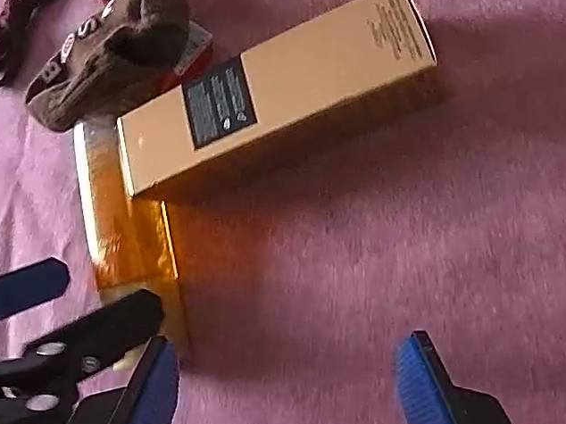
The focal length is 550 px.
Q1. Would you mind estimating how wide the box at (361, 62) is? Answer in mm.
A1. I'd say 42 millimetres.

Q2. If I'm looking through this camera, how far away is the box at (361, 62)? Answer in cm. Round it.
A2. 17 centimetres.

